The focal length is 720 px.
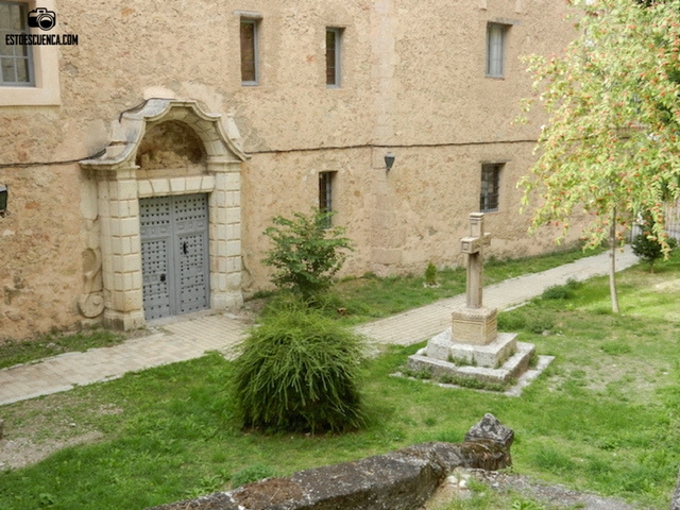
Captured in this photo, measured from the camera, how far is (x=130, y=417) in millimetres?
8172

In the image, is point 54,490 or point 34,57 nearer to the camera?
point 54,490

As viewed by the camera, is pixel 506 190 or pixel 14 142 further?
pixel 506 190

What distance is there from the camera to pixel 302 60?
13.9 meters

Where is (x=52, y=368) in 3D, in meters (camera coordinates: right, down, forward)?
(-3.99, 1.57, 9.99)

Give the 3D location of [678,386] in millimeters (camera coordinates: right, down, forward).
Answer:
(4126, 1600, 8781)

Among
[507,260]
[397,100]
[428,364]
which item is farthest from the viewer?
[507,260]

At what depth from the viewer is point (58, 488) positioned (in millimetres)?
6410

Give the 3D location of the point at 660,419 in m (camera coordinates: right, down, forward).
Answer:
(3.43, 1.76, 7.71)

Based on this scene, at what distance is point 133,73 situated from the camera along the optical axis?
1151cm

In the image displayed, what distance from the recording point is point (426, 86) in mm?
15734

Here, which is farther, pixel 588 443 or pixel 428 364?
pixel 428 364

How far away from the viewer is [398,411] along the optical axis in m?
8.12

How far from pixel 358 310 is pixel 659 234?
5.19 metres

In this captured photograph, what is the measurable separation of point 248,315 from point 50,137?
174 inches

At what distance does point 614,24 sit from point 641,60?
3.58 ft

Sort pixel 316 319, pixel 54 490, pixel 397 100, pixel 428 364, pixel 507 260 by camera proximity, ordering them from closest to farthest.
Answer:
pixel 54 490 → pixel 316 319 → pixel 428 364 → pixel 397 100 → pixel 507 260

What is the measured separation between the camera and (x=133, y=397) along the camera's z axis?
881cm

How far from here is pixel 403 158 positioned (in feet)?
51.3

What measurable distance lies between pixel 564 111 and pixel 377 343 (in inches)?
200

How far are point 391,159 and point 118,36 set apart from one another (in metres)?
6.23

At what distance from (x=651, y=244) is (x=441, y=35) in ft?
21.3

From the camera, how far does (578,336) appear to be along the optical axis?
11320mm
